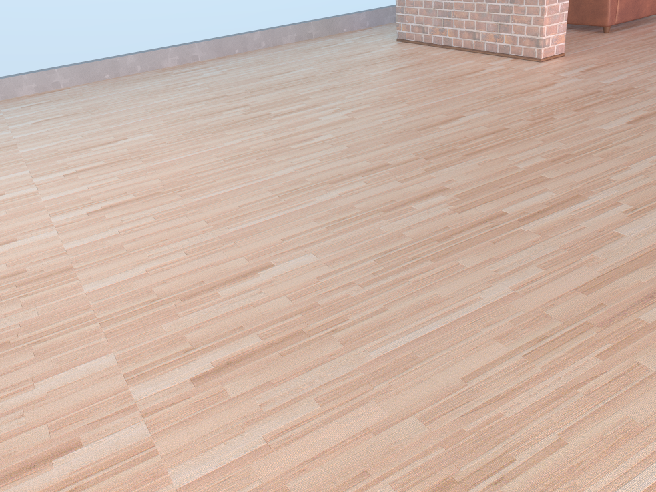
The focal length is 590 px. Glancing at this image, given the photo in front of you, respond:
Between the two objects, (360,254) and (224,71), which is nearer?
(360,254)

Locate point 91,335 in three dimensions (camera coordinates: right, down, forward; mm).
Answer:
(-581, 219, 1446)

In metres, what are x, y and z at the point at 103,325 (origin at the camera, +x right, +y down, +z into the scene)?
(-0.56, 0.20, 1.48)

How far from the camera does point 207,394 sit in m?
1.22

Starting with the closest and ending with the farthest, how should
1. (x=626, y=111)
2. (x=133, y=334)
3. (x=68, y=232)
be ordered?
(x=133, y=334), (x=68, y=232), (x=626, y=111)

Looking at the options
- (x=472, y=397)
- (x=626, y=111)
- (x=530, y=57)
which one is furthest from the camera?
(x=530, y=57)

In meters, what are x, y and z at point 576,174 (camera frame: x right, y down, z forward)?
(0.85, -0.24, 2.02)

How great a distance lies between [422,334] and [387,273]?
0.28 metres

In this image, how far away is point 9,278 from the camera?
5.74ft

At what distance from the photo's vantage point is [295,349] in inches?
52.0

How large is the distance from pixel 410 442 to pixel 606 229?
3.17 ft

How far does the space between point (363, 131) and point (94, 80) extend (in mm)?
2622

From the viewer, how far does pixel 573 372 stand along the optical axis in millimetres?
1171

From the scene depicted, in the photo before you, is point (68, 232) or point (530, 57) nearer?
point (68, 232)

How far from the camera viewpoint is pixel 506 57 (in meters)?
3.74

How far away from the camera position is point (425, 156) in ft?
7.61

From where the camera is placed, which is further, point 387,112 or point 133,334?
point 387,112

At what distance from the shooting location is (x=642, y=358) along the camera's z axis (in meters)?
1.19

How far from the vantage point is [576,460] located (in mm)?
985

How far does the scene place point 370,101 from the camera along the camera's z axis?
312 centimetres

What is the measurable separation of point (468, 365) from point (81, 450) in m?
0.77

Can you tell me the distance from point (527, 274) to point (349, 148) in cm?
117

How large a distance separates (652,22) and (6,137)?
4.35 metres
